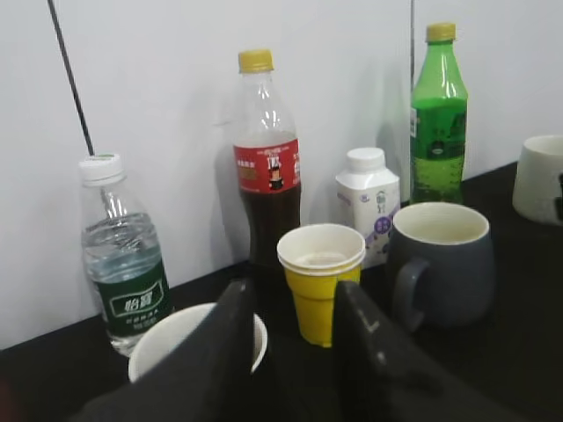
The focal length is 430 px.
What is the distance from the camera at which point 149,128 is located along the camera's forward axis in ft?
1.377

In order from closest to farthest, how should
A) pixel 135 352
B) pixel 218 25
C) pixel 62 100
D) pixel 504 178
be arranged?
pixel 135 352 < pixel 62 100 < pixel 218 25 < pixel 504 178

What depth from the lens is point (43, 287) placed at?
1.323 feet

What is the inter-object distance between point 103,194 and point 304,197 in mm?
254

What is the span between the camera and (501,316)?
1.221ft

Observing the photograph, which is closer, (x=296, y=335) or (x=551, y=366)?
(x=551, y=366)

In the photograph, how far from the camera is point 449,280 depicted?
35.0 cm

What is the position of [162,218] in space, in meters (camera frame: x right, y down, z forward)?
(-0.124, 0.023, 0.449)

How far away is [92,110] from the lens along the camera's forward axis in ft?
1.281

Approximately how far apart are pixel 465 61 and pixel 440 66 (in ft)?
0.590

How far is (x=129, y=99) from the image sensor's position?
404mm

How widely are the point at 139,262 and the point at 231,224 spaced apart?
0.153m

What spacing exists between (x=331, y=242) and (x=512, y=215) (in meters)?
0.289

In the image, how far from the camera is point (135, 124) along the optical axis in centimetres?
41.2

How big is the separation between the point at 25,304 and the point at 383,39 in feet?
1.572

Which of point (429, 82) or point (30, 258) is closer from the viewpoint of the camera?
point (30, 258)

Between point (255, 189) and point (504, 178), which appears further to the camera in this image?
point (504, 178)

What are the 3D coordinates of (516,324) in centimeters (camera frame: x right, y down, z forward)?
(19.4, 10.6, 36.0)

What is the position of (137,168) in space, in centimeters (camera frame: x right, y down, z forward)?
(-14.0, -2.7, 42.3)

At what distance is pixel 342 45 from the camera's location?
0.504 metres

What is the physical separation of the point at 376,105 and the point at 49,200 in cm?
38.4

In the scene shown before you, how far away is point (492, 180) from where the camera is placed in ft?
2.167

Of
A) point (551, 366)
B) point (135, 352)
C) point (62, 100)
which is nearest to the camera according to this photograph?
point (135, 352)
